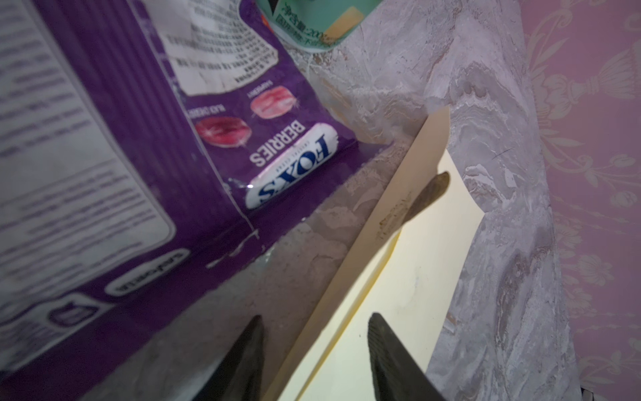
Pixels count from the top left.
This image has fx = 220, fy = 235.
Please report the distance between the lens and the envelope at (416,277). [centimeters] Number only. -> 15.5
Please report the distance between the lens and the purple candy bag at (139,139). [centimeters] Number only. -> 5.3
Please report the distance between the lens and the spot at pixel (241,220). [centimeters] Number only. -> 7.4
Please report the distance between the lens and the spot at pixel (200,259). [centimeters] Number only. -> 7.3
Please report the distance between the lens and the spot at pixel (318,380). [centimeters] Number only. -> 11.1
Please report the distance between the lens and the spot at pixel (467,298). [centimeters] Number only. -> 20.3
